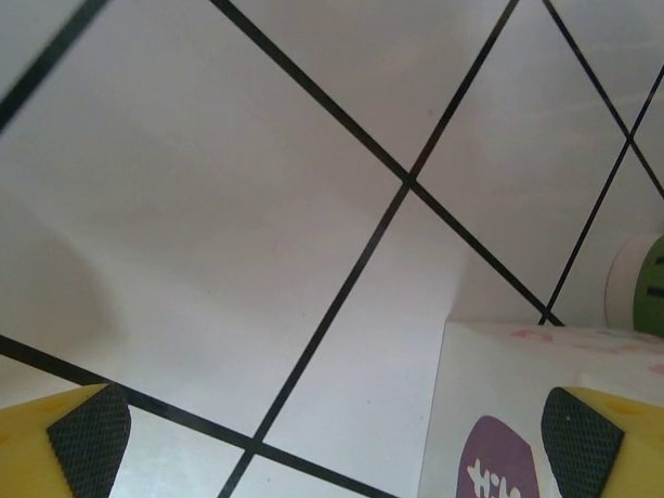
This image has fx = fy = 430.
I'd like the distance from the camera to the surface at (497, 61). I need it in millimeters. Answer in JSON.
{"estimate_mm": 163}
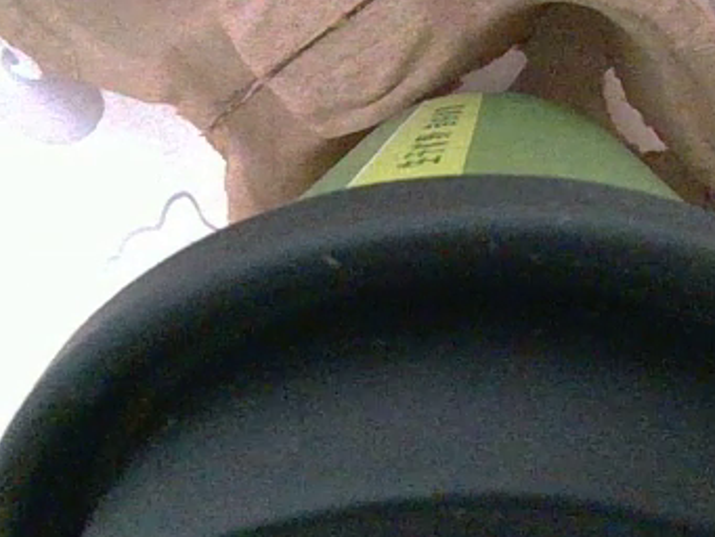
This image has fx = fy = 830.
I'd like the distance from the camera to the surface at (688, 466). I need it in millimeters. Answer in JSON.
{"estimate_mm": 57}
